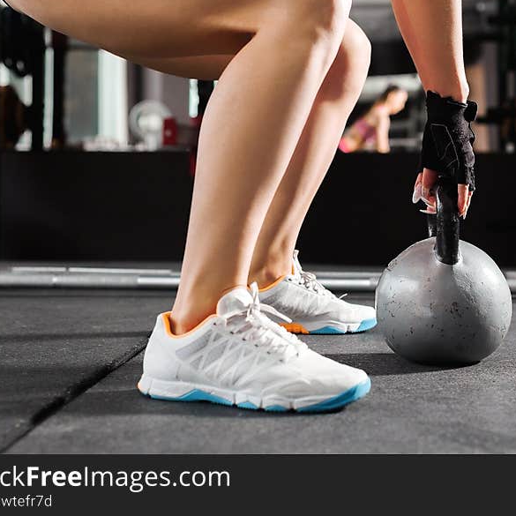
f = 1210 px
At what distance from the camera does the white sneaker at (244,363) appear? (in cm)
roughly 140.1 cm
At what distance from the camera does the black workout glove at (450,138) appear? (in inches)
roughly 57.8 in
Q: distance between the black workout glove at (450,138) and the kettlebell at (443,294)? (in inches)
roughly 8.9 in
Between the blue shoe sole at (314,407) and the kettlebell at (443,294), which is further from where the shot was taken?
the kettlebell
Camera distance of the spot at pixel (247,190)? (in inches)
roughly 54.4 in
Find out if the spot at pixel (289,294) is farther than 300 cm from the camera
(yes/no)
no
